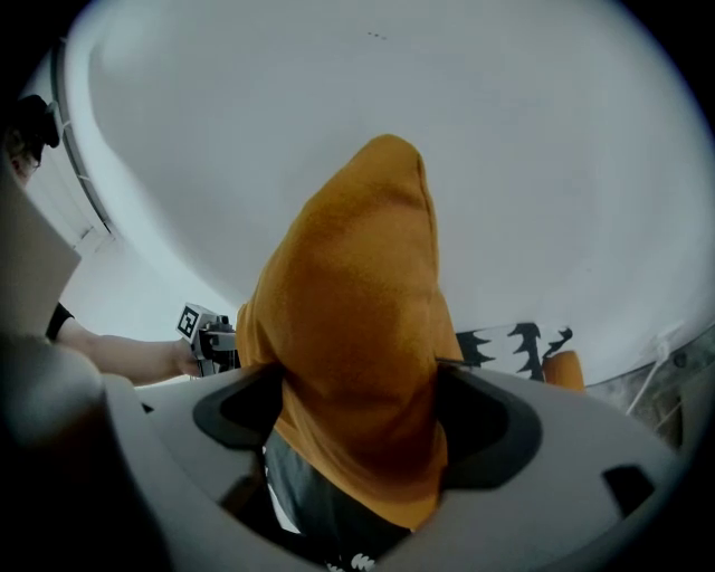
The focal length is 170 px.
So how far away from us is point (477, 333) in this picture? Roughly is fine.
about 14cm
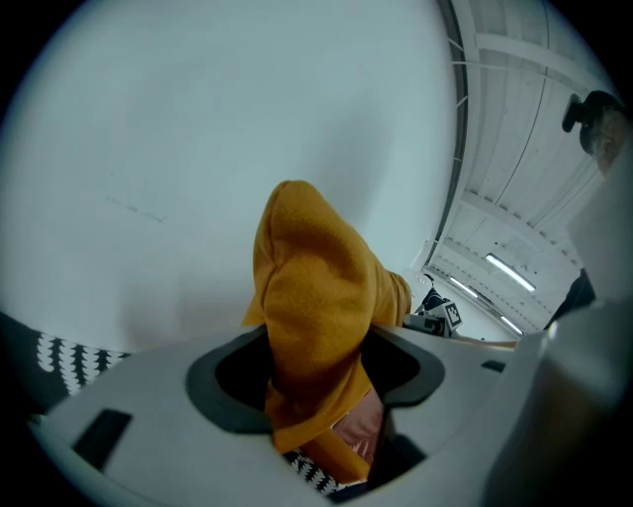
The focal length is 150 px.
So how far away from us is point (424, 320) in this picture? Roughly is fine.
about 25cm
